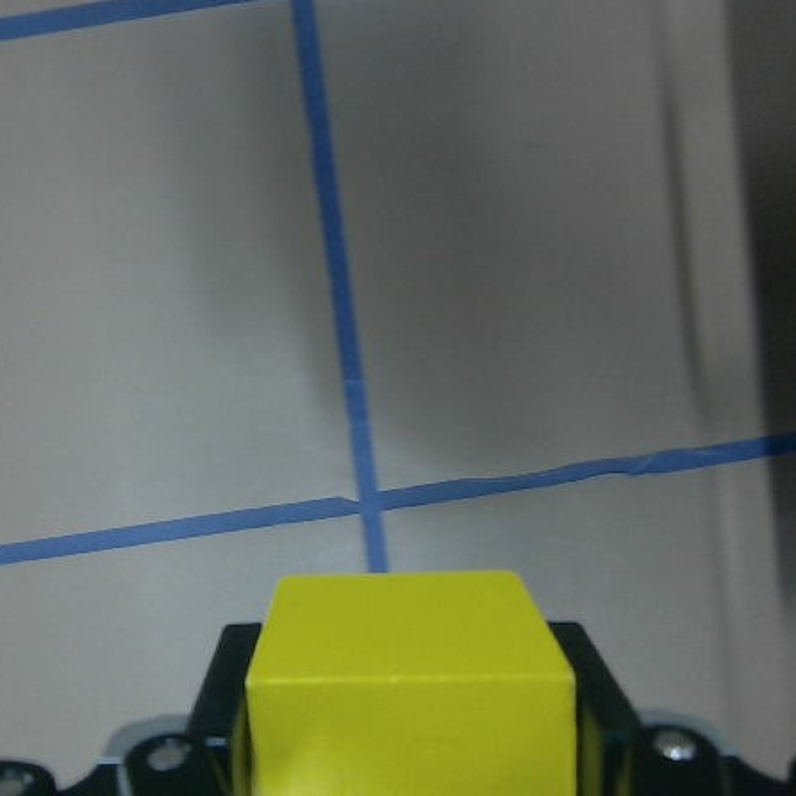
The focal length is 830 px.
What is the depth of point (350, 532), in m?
0.405
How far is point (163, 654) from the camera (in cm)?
41.3
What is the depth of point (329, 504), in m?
0.403
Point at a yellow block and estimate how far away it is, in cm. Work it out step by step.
Position in the image: (404, 684)
Edges: (247, 683), (573, 683)
Size in pixels = 573 − 247 = 326 px
Real size ≈ 5.1 cm
Distance from the camera = focal length × real size / size in pixels = 830 × 5.1 / 326 = 13.0 cm
